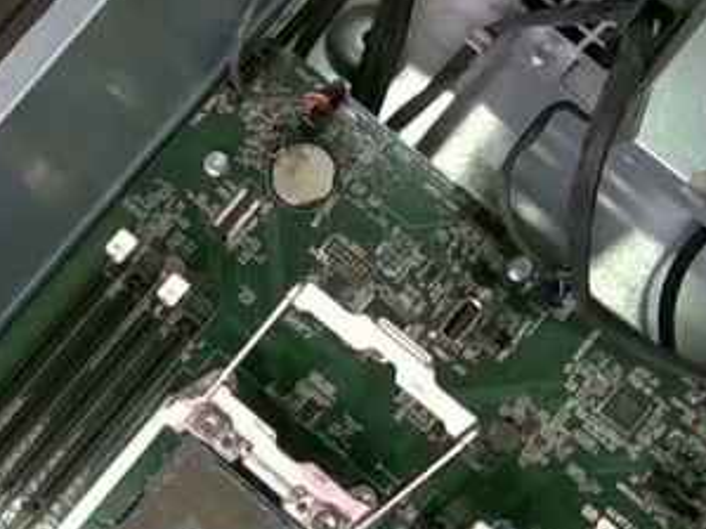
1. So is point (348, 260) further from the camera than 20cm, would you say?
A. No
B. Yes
B. Yes
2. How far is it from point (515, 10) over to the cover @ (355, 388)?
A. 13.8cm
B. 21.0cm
A. 13.8cm
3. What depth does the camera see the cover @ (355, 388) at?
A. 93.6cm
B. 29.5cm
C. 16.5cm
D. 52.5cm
B. 29.5cm
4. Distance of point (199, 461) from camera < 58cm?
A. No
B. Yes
B. Yes
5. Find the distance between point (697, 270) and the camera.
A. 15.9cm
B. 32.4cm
B. 32.4cm
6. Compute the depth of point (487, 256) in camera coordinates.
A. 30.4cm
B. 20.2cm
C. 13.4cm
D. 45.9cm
A. 30.4cm
